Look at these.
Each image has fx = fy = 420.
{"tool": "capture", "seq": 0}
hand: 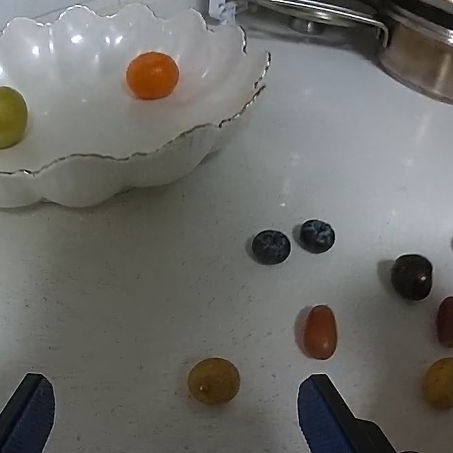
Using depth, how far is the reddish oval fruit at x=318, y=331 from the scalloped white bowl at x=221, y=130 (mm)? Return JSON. {"estimate_mm": 124}
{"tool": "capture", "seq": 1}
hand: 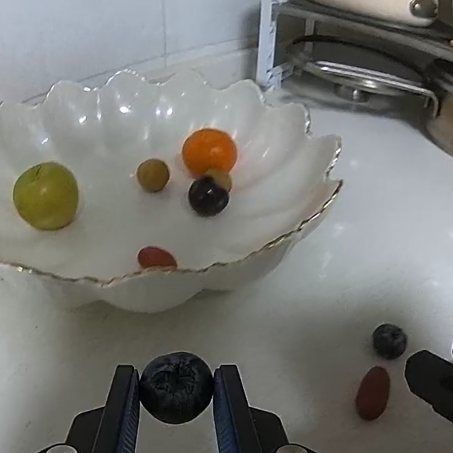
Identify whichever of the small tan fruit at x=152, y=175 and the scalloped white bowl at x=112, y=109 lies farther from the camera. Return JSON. {"estimate": "scalloped white bowl"}
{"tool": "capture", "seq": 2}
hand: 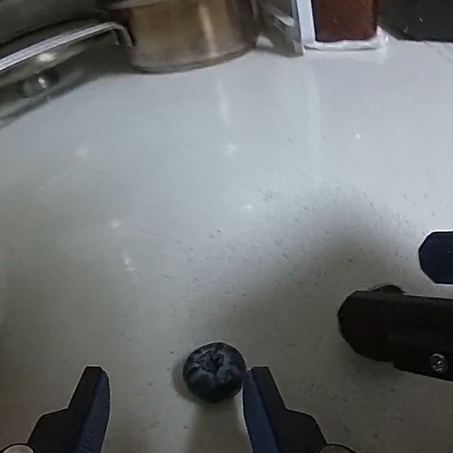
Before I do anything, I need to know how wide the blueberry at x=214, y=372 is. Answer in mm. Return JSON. {"estimate_mm": 22}
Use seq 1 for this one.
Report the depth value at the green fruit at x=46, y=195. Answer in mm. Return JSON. {"estimate_mm": 271}
